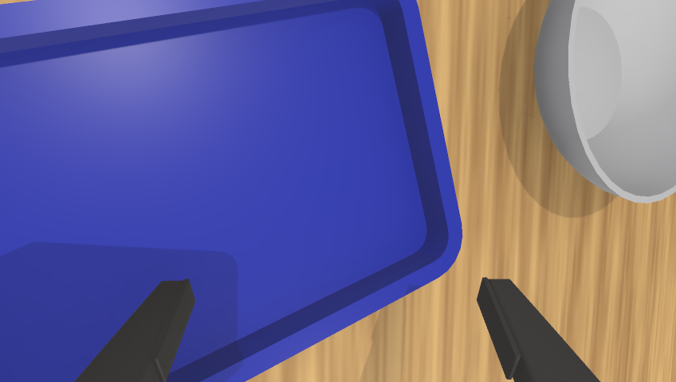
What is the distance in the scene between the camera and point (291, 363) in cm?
15.1

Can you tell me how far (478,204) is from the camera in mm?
186

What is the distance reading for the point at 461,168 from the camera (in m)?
0.180

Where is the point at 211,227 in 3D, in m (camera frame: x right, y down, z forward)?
(-0.040, 0.012, 0.130)

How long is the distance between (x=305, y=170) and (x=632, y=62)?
194 millimetres

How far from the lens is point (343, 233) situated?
0.152 m

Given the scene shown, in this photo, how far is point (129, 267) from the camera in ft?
0.396

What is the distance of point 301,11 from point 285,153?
0.158 ft

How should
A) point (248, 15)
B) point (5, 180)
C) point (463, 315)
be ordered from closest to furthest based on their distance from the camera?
point (5, 180) → point (248, 15) → point (463, 315)

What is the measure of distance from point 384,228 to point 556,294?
12.1cm

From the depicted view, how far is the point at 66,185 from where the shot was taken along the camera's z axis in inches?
4.40

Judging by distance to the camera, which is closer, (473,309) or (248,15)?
(248,15)

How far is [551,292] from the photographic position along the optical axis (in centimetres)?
21.5

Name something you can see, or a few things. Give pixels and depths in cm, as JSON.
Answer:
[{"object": "tray", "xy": [214, 175], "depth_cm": 12.9}, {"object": "bowl", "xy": [611, 92], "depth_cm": 21.7}]

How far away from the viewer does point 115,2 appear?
0.335ft

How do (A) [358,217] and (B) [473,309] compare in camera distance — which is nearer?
(A) [358,217]

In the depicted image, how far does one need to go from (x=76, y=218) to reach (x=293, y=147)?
0.221 feet

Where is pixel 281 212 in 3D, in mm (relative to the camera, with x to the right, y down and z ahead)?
(-20, 8, 140)
